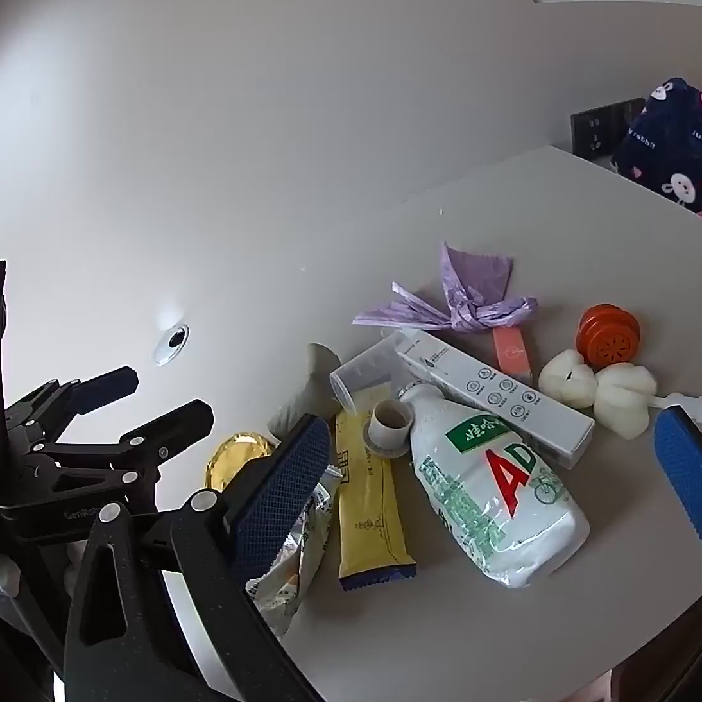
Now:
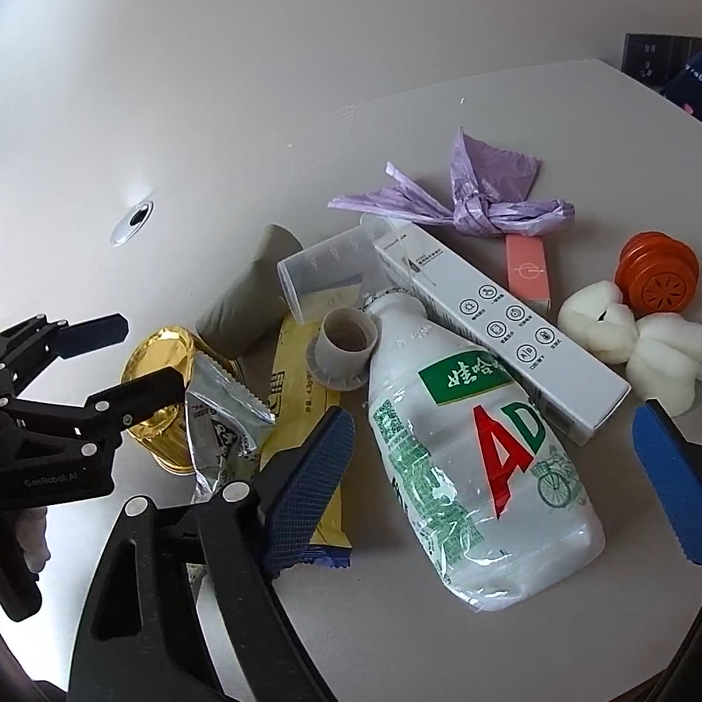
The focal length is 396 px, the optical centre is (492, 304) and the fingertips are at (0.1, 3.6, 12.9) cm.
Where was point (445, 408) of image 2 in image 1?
[466, 454]
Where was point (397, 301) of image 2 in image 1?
[422, 390]
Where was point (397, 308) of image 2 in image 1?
[423, 395]
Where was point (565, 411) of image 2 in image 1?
[551, 446]
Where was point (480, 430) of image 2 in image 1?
[492, 465]
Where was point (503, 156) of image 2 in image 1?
[481, 262]
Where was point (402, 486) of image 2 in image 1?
[445, 513]
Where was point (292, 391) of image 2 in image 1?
[356, 463]
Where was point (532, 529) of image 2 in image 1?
[536, 521]
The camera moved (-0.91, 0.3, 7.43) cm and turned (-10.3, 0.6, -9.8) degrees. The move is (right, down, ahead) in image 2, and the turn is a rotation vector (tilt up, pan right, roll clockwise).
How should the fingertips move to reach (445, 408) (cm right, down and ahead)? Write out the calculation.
In image 1: (466, 454)
Lens distortion: too large to triangulate
Depth ~ 13.4 cm
Right of the camera = (x - centre x) * depth / focal length = (445 - 492) * 13.4 / 396 = -1.6 cm
Down from the camera = (y - centre y) * depth / focal length = (408 - 304) * 13.4 / 396 = 3.5 cm
Offset = (right, down, depth) - fingertips = (-1.6, 3.5, 13.4) - (0.1, 3.6, 12.9) = (-1.7, -0.1, 0.5) cm
Is that point where the fingertips would close? yes
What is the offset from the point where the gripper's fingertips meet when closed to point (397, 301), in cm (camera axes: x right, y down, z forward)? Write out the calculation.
In image 1: (422, 390)
Lens distortion: too large to triangulate
Depth ~ 17.4 cm
Right of the camera = (x - centre x) * depth / focal length = (397 - 492) * 17.4 / 396 = -4.2 cm
Down from the camera = (y - centre y) * depth / focal length = (301 - 304) * 17.4 / 396 = -0.1 cm
Offset = (right, down, depth) - fingertips = (-4.2, -0.1, 17.4) - (0.1, 3.6, 12.9) = (-4.3, -3.7, 4.5) cm
Is that point where the fingertips would close? no
